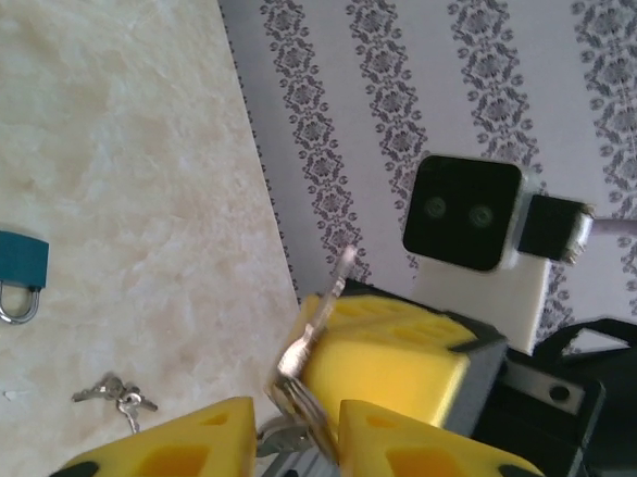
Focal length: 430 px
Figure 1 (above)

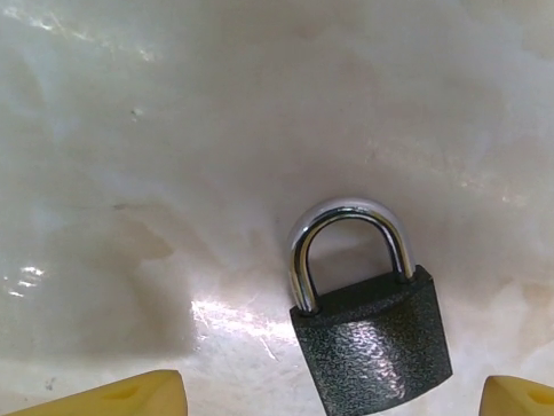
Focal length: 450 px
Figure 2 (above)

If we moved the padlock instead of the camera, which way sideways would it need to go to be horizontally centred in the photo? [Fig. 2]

left

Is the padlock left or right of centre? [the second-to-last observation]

left

